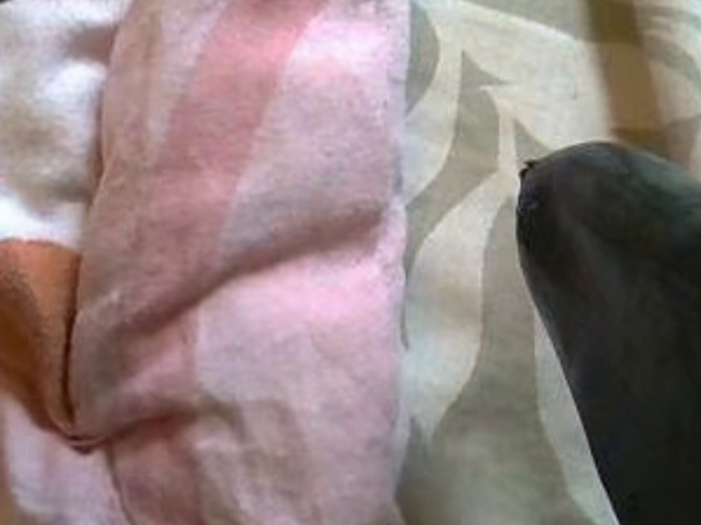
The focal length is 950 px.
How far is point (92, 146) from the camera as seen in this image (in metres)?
0.119

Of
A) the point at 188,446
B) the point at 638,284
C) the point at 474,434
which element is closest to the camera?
the point at 638,284

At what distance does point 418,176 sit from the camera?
14.1cm

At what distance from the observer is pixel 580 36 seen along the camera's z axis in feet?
0.505

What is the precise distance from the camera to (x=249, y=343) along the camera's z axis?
0.369 feet

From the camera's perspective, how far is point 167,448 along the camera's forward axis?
0.110m

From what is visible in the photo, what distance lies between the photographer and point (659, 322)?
3.10 inches

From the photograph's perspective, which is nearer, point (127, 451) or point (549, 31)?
point (127, 451)

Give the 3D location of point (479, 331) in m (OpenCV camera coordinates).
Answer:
(0.018, 0.010, 0.139)

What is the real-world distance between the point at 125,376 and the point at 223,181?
1.06 inches

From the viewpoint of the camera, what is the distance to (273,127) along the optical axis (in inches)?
4.69

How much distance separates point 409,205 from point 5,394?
0.063 meters

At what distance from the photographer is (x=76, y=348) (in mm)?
113

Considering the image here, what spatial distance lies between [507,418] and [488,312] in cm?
1.5

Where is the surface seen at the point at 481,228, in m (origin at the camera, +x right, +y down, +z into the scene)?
(0.019, -0.005, 0.143)

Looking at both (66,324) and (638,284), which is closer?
(638,284)

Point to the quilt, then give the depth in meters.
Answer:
(235, 195), 0.116 meters

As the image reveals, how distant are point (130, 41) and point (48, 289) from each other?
34 millimetres
